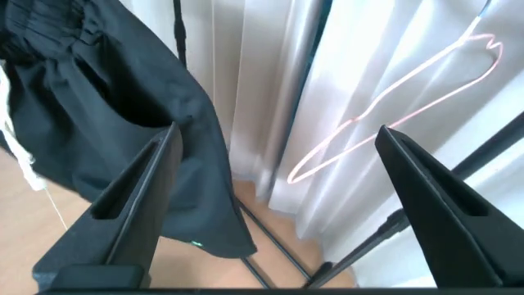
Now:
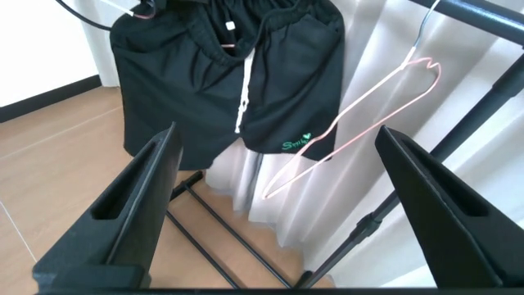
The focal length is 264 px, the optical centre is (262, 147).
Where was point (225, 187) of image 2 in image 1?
[247, 172]
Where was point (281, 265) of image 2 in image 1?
[300, 254]
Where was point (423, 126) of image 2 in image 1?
[470, 116]
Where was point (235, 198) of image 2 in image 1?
[258, 184]
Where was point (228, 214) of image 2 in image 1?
[249, 199]
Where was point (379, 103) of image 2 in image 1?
[420, 89]
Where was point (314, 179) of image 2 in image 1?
[341, 168]
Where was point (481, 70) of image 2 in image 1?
out of view
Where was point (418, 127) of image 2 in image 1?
[464, 117]
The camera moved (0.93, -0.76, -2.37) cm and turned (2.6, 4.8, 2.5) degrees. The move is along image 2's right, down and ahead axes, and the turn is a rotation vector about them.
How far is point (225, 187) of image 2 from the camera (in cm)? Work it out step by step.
In image 1: (247, 172)
Lens distortion: small
Without the rotation = (247, 172) rotated by (-2.6, -4.8, -2.5) degrees = (226, 186)
Shift in x = 226 - 225 = 1 px, too small to triangulate
Estimated depth ~ 134.8 cm
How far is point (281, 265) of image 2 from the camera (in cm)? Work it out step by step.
In image 1: (300, 254)
Lens distortion: small
Without the rotation = (300, 254) rotated by (-2.6, -4.8, -2.5) degrees = (283, 266)
Shift in x = 283 - 281 = 2 px, too small to triangulate
Estimated depth ~ 119.3 cm
